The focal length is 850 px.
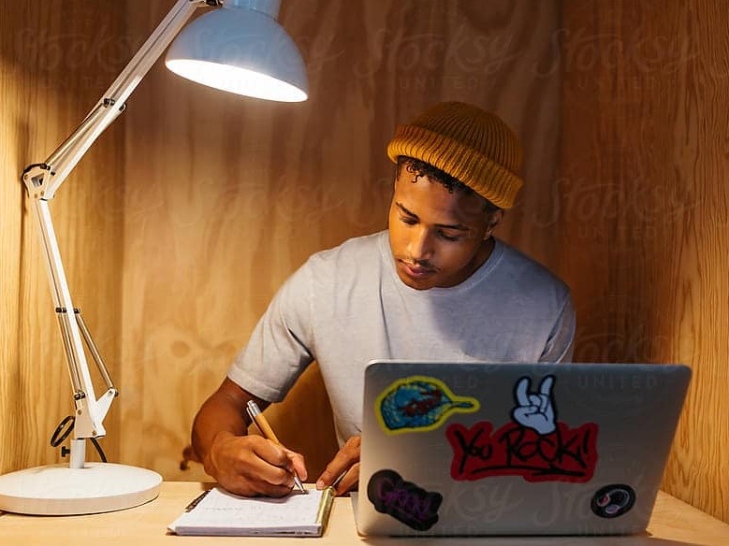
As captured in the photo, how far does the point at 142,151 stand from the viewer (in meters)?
2.08

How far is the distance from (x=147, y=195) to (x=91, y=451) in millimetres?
613

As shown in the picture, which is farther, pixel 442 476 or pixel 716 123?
pixel 716 123

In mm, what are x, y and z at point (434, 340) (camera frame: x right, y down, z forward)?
(147, 142, 1778)

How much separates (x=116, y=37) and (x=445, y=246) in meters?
0.98

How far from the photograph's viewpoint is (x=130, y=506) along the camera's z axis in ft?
4.28

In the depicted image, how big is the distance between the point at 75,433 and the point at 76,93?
2.49 ft

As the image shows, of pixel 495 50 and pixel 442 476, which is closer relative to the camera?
pixel 442 476

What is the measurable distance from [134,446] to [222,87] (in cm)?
107

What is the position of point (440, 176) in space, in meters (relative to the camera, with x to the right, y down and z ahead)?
(0.14, -0.18, 1.59)

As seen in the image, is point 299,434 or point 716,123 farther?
point 299,434

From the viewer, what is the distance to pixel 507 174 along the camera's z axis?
1605 mm

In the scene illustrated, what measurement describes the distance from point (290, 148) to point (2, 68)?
80cm

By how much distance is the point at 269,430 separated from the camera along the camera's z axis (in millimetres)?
1393

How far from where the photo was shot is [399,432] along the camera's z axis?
104cm

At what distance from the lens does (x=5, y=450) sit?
1457mm

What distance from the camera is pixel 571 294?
197 cm

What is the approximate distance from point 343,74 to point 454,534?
4.24ft

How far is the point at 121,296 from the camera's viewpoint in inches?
81.7

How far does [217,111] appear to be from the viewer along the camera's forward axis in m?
2.09

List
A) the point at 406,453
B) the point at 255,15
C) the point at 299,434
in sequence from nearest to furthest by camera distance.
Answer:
the point at 406,453, the point at 255,15, the point at 299,434

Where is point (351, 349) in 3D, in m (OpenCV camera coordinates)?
(-0.03, 0.16, 1.78)

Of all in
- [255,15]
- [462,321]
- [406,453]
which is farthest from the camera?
[462,321]
